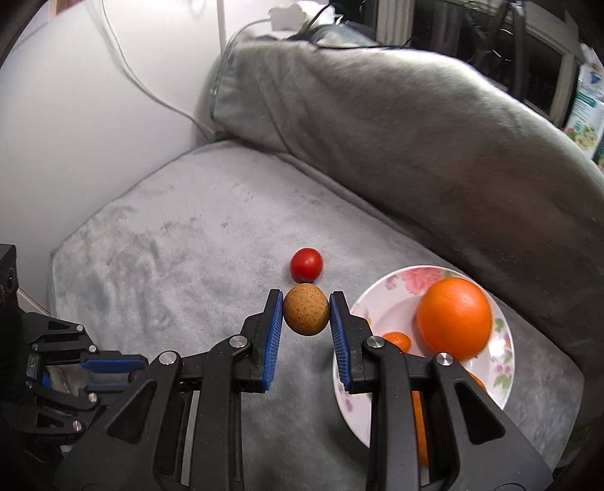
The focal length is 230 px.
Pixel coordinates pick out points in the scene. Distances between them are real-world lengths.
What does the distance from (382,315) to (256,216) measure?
188 millimetres

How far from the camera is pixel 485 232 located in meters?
0.188

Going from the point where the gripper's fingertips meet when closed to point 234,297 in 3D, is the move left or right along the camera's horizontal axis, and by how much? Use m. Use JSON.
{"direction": "left", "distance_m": 0.068}

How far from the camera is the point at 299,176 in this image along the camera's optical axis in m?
0.339

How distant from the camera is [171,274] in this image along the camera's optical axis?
0.228 metres

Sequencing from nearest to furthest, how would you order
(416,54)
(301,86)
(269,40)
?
(416,54)
(301,86)
(269,40)

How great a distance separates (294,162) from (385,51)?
22.3 cm

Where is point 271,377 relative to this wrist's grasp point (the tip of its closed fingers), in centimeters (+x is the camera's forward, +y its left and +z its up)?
(-5.8, 1.2, -1.3)

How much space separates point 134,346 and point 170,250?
12.3 cm

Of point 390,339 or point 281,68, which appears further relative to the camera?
point 281,68

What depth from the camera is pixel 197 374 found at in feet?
0.212

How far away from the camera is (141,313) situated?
0.192m

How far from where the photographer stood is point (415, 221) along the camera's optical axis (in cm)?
25.7

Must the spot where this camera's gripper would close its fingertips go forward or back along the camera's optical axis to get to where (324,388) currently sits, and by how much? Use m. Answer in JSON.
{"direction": "forward", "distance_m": 0.031}

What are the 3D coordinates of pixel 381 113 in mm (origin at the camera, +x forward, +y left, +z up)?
(202, -79, 126)

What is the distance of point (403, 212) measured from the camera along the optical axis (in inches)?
10.32

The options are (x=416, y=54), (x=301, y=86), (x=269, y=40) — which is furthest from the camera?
(x=269, y=40)

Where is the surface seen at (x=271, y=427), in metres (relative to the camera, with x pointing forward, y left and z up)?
(0.135, 0.025, -0.147)

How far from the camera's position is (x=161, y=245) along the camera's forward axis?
251mm

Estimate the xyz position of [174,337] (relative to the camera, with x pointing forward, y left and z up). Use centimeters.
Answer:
(18.1, 12.2, -9.4)

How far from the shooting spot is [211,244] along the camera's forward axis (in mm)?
258

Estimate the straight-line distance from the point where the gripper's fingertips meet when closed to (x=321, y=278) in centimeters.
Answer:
10.1

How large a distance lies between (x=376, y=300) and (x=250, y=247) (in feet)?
0.477

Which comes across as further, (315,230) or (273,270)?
(315,230)

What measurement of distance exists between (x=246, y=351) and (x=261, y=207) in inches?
9.34

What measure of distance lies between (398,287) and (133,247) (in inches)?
12.44

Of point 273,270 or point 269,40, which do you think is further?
point 269,40
